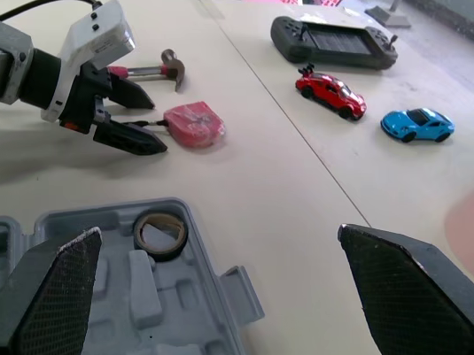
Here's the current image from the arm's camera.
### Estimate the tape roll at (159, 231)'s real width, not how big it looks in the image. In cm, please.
Maybe 4.2 centimeters.

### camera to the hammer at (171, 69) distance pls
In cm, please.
I'd say 44.9 centimeters.

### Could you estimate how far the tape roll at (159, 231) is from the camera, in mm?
The tape roll at (159, 231) sits about 283 millimeters away.

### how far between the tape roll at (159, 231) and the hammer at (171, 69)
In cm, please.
Best guess: 25.8 centimeters.

